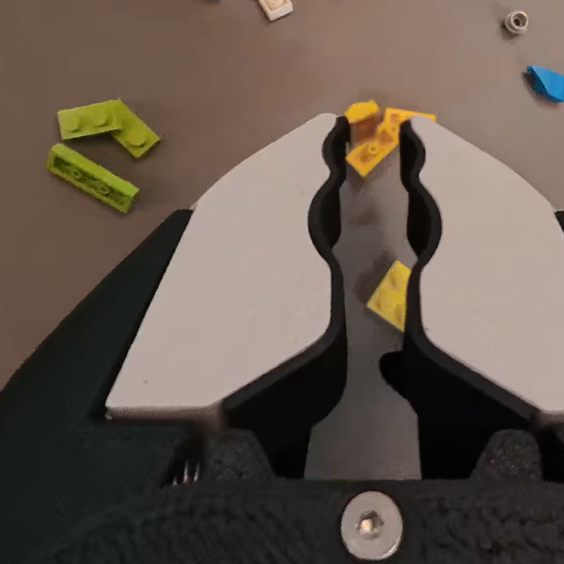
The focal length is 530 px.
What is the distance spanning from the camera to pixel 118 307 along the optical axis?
0.085 metres

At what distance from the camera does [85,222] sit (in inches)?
6.20

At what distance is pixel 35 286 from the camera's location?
0.158m

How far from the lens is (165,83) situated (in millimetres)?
155

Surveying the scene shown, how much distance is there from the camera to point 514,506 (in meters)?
0.054

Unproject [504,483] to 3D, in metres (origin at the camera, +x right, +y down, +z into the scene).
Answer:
(0.023, 0.019, 0.056)

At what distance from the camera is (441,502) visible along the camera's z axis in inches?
2.21

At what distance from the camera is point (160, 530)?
5.9 cm

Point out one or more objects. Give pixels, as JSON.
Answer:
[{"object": "small yellow brick", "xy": [361, 113]}]

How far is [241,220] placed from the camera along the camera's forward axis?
0.096 m
